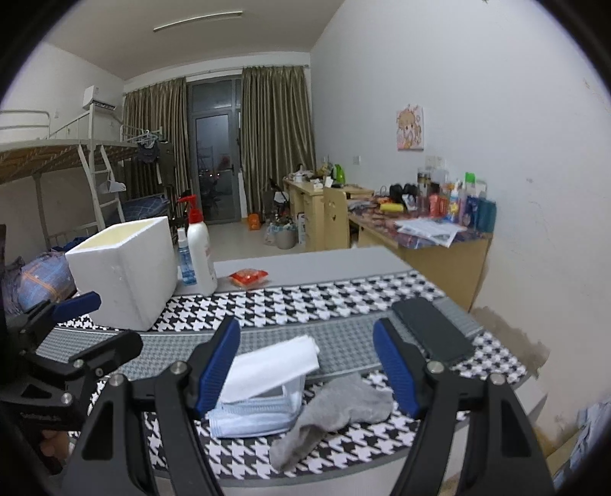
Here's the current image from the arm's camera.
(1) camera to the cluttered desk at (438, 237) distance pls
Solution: 74.9 cm
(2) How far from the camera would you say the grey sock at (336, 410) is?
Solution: 20.0 cm
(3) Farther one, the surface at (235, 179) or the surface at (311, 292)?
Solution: The surface at (235, 179)
